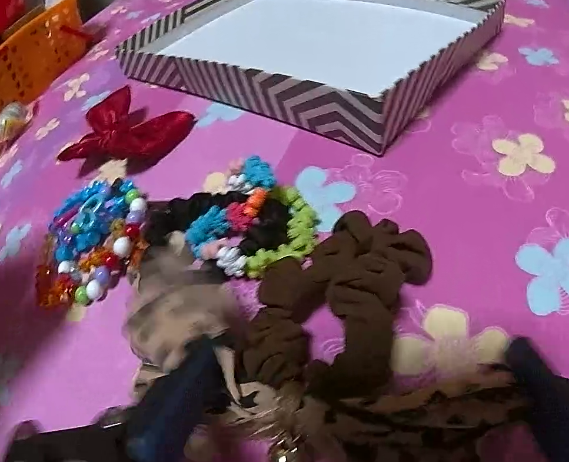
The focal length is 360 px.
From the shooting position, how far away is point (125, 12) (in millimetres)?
606

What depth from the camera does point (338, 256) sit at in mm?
131

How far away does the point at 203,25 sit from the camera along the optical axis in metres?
0.40

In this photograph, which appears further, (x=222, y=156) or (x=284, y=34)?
(x=284, y=34)

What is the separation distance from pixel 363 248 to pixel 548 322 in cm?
7.9

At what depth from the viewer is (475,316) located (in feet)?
0.39

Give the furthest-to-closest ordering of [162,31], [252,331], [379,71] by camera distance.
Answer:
[162,31] > [379,71] > [252,331]

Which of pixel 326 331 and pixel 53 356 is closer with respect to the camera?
pixel 326 331

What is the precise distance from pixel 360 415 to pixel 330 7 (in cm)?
38.8

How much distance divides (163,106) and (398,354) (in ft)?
0.86

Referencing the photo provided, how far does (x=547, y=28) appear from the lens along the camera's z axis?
26.0cm

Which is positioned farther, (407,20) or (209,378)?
(407,20)

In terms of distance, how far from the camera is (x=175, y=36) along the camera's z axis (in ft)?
1.24

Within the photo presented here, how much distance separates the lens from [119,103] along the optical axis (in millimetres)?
258

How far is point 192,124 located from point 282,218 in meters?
0.13

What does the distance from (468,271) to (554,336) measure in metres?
0.04

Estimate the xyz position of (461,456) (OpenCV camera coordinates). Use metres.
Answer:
(0.049, 0.068, 0.083)

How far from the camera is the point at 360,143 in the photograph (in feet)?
0.61

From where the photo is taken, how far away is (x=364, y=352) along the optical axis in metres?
0.10

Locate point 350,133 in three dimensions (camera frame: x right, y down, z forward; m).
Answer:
(0.034, -0.051, 0.184)

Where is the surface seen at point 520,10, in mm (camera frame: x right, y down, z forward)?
(257, -264, 297)

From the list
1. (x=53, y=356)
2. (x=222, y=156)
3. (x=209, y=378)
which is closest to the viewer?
(x=209, y=378)

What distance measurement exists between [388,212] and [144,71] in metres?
0.28
